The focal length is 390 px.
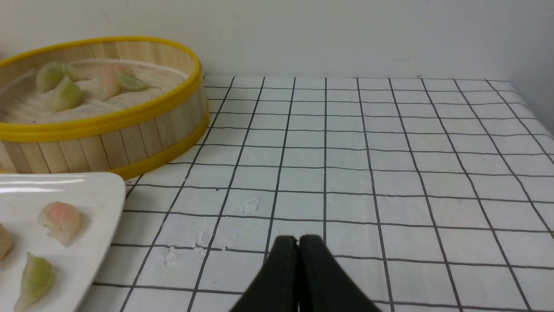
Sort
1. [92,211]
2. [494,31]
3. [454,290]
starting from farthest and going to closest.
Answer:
[494,31], [92,211], [454,290]

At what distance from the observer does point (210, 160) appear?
43.3cm

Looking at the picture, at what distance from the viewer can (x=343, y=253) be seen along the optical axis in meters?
0.316

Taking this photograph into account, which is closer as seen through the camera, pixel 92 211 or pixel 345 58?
pixel 92 211

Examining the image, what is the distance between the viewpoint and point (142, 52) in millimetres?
558

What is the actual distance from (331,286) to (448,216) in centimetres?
29.3

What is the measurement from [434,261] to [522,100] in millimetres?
327

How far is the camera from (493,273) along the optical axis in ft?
0.961

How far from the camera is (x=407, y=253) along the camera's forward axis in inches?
12.32

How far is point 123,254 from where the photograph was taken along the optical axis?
326 millimetres

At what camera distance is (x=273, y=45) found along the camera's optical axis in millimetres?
578

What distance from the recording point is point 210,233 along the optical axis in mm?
340

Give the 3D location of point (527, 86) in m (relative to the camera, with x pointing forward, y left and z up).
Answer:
(0.579, -0.355, 0.113)

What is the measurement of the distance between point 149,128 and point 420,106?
0.334m

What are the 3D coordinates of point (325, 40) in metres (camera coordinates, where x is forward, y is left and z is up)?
(0.567, -0.058, 0.176)

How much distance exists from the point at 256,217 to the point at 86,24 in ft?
1.411

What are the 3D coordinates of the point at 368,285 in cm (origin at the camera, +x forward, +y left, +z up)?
(28.9, -6.1, -9.0)

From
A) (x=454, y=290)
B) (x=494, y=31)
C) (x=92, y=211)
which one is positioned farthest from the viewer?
(x=494, y=31)

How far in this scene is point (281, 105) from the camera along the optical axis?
53.4cm

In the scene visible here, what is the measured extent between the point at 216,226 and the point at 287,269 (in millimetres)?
263

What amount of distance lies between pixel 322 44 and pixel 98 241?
397mm

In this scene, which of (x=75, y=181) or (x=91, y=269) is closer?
(x=91, y=269)

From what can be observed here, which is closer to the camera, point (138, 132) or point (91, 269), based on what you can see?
point (91, 269)
